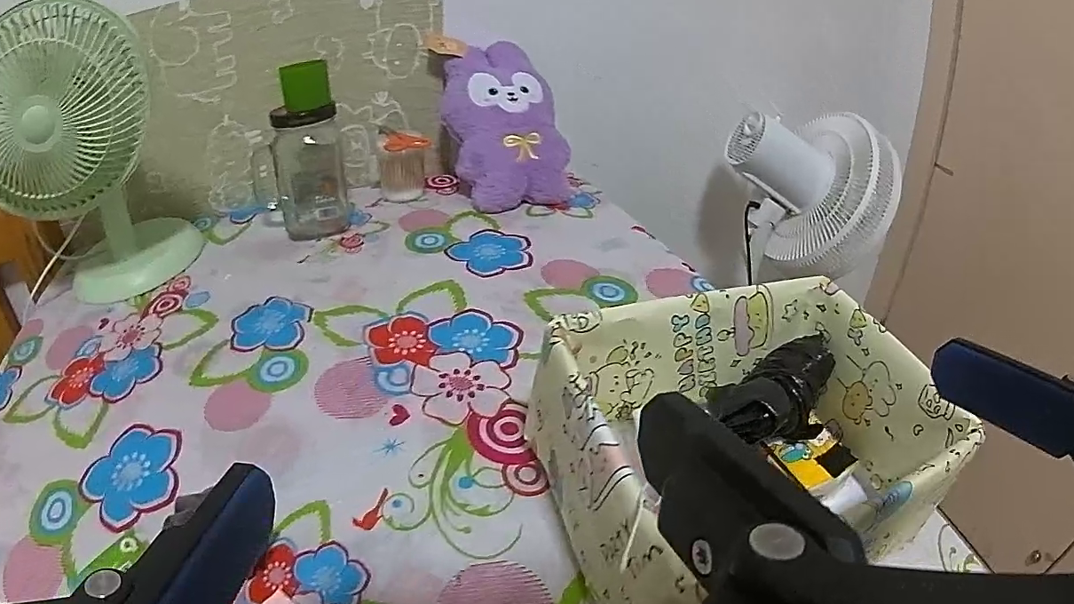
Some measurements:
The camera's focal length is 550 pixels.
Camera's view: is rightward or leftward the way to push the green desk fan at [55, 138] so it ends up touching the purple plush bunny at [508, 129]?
Rightward.
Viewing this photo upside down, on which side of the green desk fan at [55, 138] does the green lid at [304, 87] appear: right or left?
Left.
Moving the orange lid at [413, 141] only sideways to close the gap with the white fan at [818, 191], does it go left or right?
Right.
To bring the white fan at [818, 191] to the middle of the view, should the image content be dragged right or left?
Left.
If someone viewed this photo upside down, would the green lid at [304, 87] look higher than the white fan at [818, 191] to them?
No.
